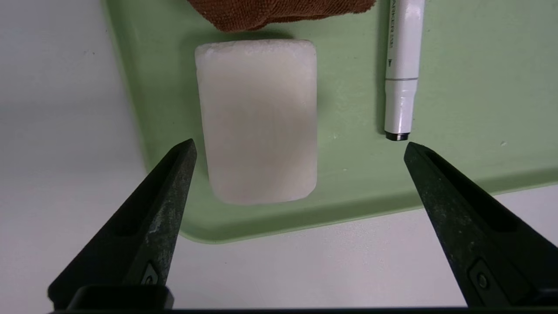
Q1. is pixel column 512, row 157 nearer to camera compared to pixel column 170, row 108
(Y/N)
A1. N.

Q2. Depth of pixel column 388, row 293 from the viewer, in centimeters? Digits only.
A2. 23

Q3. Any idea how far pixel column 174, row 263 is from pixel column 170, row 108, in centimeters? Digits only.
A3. 11

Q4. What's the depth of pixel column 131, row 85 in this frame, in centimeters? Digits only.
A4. 16

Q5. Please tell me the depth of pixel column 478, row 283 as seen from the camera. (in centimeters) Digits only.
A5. 8

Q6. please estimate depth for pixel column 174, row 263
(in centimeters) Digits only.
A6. 19

